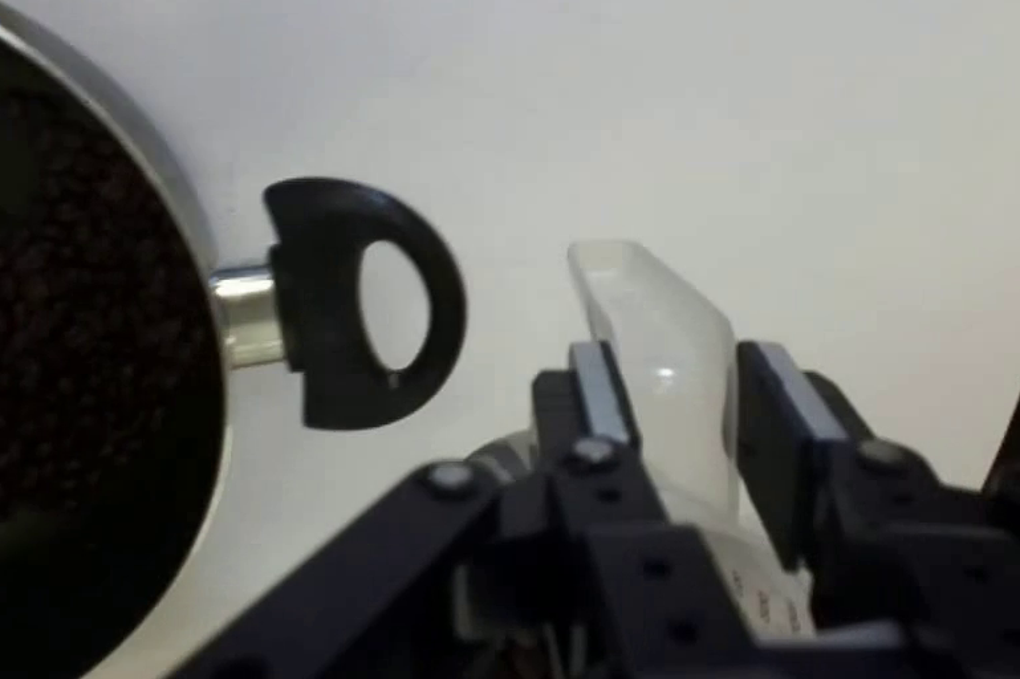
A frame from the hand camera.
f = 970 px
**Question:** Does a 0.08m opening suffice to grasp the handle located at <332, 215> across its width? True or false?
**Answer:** True.

